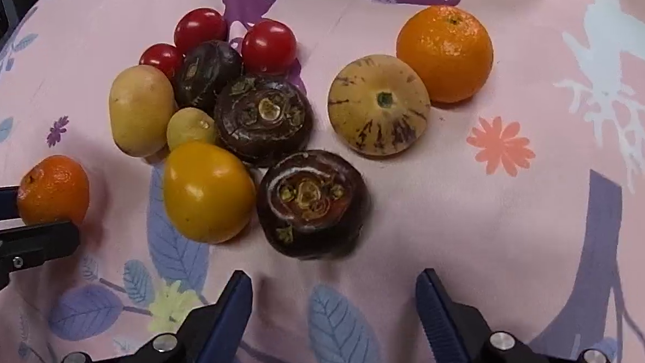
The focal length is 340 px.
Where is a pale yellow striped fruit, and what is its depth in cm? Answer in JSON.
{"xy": [379, 112], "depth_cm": 12.4}
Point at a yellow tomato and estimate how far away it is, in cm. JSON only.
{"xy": [207, 191], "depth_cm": 11.8}
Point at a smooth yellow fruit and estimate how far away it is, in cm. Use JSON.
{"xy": [141, 117], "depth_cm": 13.2}
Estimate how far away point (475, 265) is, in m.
0.125
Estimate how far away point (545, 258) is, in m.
0.122
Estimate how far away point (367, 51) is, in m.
0.169
